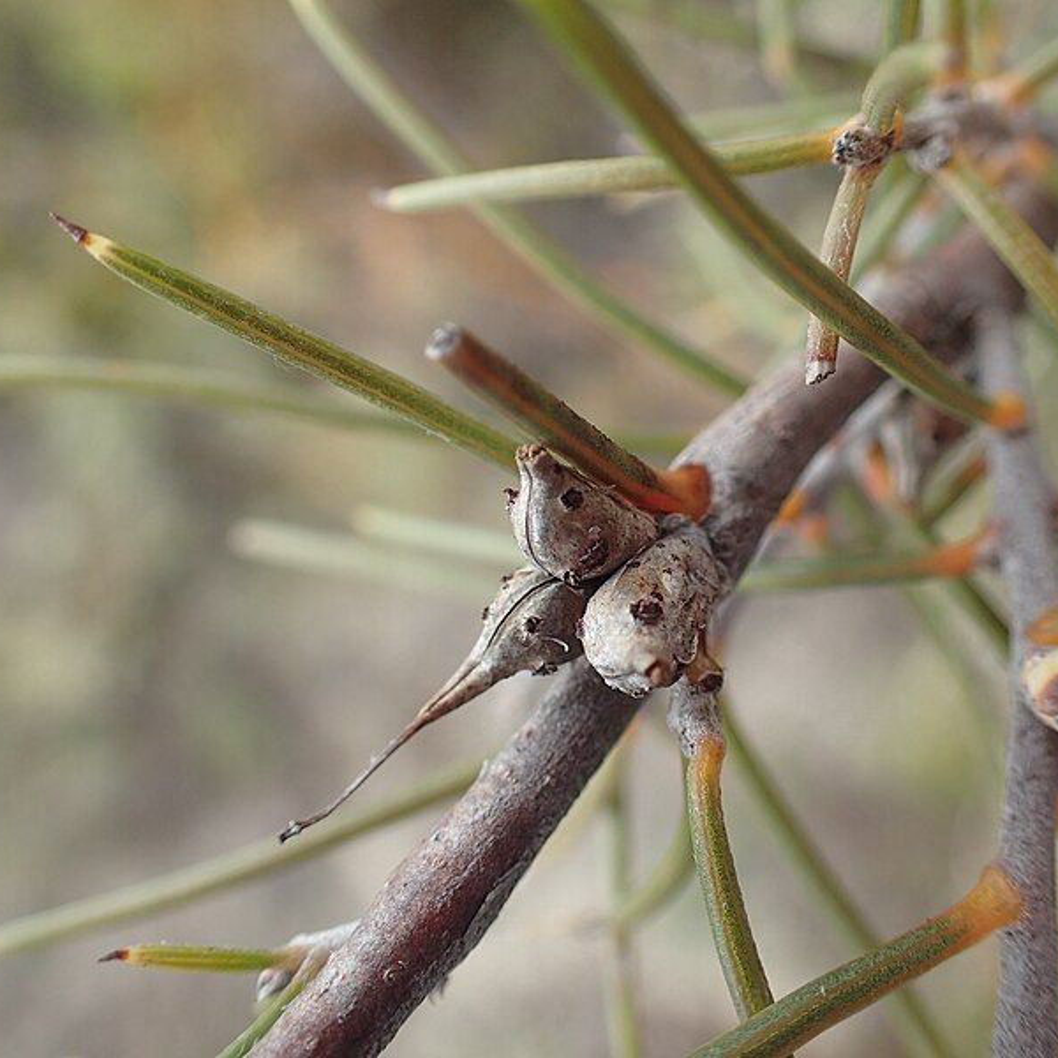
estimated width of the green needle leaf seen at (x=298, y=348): 0.1 cm
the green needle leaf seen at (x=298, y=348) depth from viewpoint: 4.9 cm
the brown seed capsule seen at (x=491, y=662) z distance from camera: 5.1 cm
